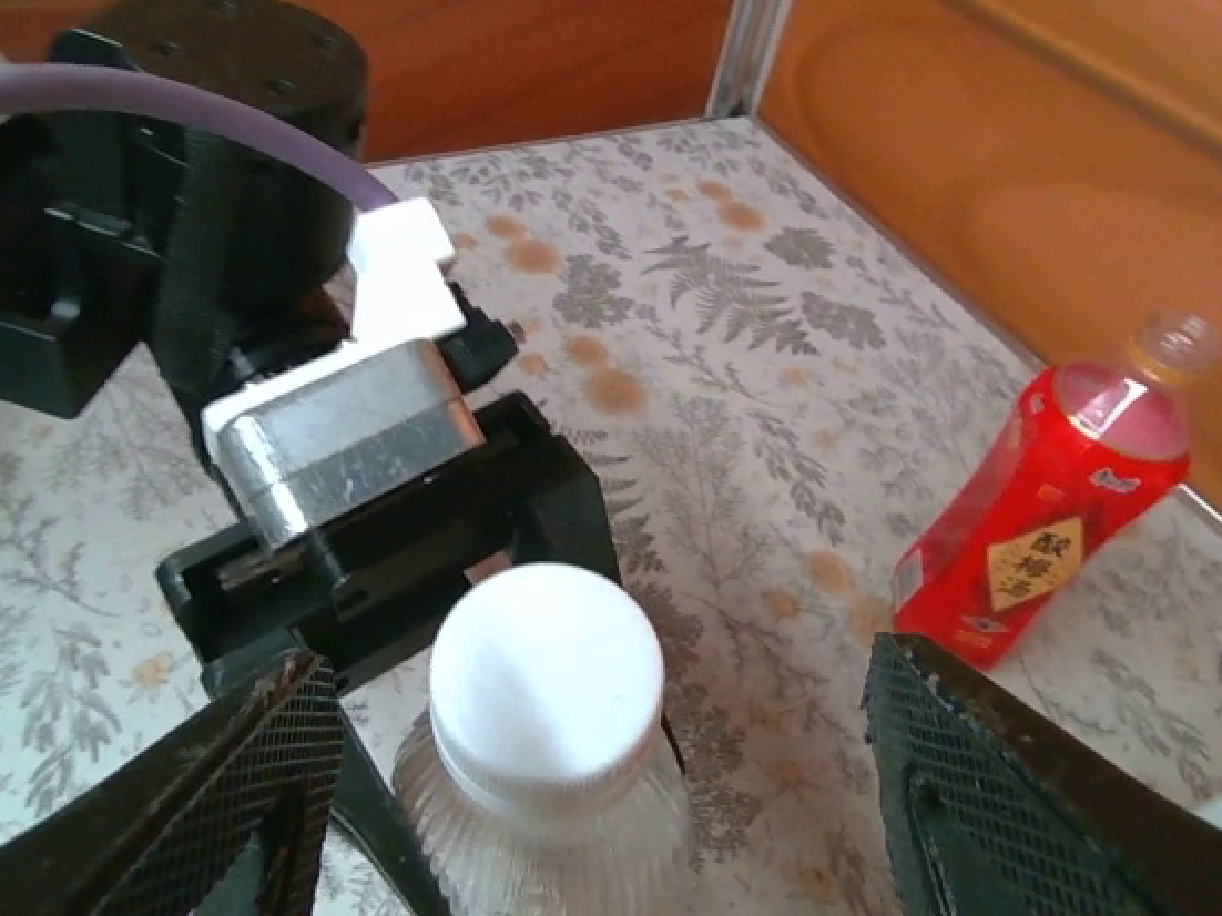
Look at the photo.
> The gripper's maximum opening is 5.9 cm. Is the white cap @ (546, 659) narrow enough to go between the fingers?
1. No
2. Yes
2. Yes
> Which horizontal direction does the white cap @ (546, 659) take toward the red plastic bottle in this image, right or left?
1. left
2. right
2. right
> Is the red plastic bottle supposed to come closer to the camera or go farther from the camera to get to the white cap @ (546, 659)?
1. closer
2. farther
1. closer
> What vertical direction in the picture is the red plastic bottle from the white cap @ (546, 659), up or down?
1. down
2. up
2. up
